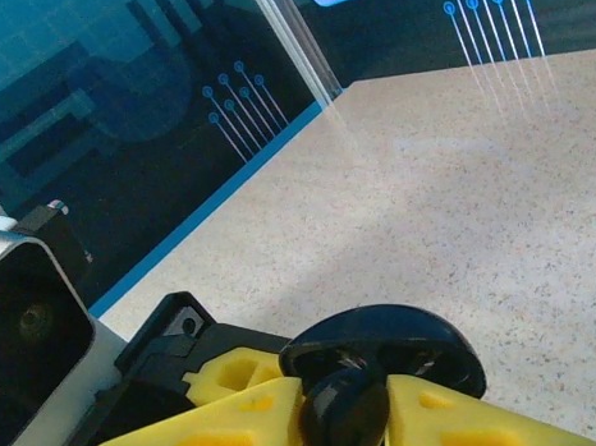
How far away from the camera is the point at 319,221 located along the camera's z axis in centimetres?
58.2

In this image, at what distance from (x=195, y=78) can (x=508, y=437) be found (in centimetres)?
82.4

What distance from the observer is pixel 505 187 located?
17.48 inches

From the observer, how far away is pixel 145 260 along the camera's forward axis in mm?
812

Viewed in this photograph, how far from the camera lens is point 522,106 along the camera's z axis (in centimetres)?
53.1

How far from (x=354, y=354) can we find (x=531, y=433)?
0.153 feet

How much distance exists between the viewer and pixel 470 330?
0.348 meters

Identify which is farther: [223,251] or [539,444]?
[223,251]

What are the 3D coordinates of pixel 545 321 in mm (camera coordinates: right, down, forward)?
(163, 65, 319)

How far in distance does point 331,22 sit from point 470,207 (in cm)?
51.0

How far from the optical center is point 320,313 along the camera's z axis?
17.88 inches

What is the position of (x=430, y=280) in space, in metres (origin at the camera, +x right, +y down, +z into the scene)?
(0.109, 0.048, 0.408)

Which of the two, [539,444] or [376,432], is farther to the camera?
[376,432]

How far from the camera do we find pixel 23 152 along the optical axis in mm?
705

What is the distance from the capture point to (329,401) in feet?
0.264

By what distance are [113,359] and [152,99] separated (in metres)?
0.684

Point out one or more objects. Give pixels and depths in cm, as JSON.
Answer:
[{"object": "table", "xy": [590, 160], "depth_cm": 40.8}]
